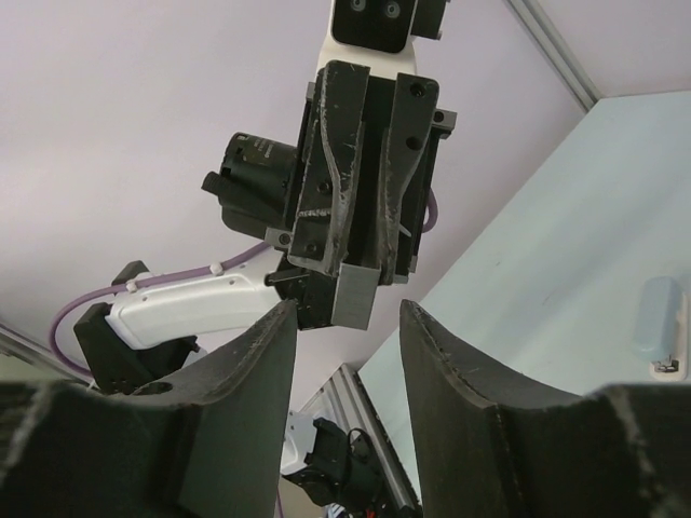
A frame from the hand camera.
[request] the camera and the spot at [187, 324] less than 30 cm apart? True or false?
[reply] false
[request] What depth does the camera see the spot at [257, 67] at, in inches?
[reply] Around 26.7 in.
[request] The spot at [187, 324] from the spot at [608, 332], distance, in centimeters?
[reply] 46.2 cm
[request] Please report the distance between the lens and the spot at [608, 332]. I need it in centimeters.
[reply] I'd estimate 48.6 cm.
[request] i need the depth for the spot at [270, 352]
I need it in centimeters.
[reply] Maybe 10.0 cm.
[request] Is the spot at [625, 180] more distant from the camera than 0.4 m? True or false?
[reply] true
